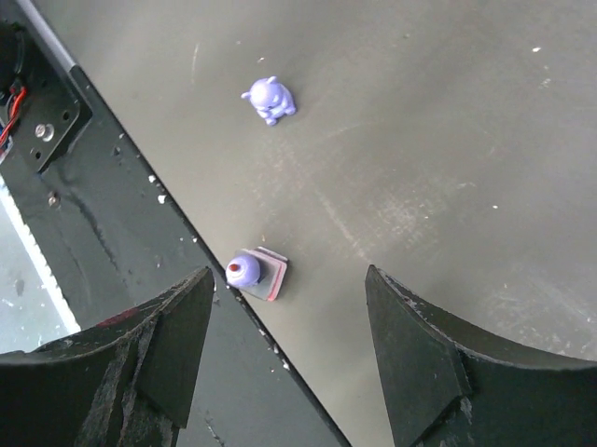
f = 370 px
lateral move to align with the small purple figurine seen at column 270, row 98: Left 1.0 centimeters.
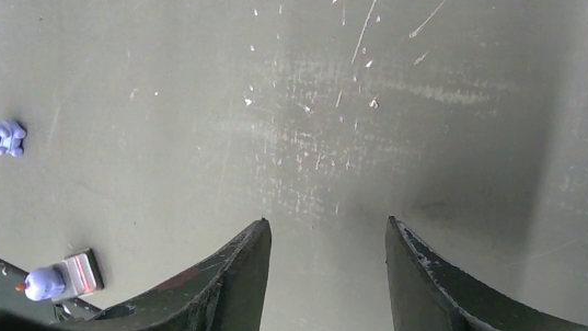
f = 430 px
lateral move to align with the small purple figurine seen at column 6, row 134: Left 19.1 centimeters.
